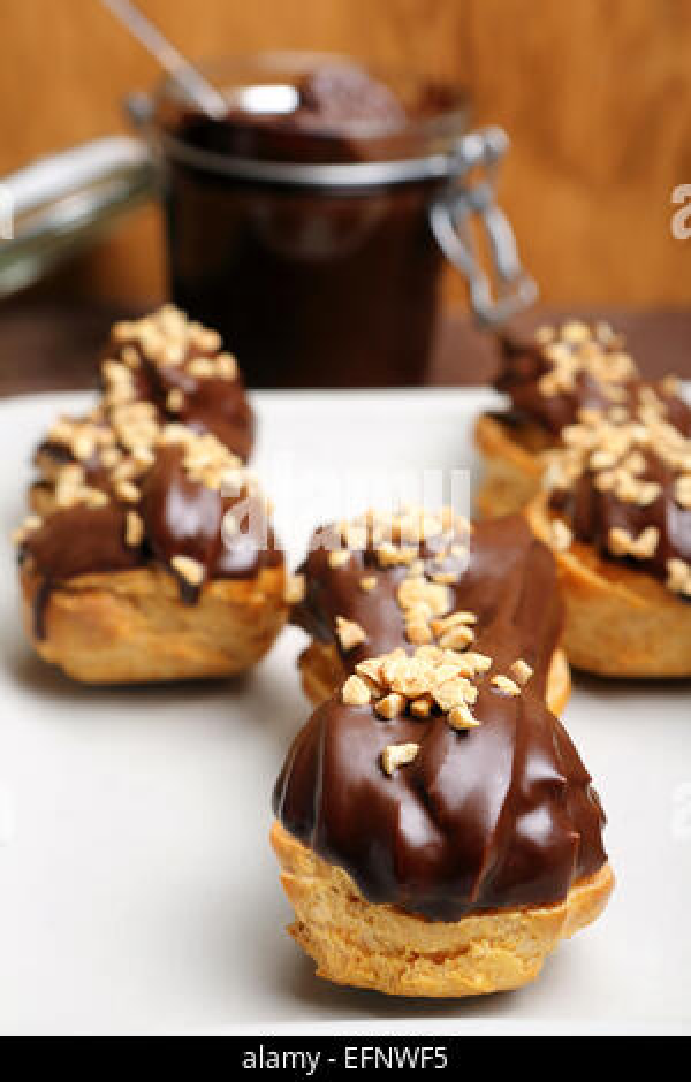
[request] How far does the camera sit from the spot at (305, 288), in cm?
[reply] 59.6
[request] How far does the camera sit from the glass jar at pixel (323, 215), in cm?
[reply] 58.5
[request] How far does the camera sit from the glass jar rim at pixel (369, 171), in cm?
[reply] 58.1
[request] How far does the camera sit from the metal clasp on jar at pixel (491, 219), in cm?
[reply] 60.2
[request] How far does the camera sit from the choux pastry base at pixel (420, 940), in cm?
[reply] 38.9
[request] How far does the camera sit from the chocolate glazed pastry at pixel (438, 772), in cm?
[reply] 38.6
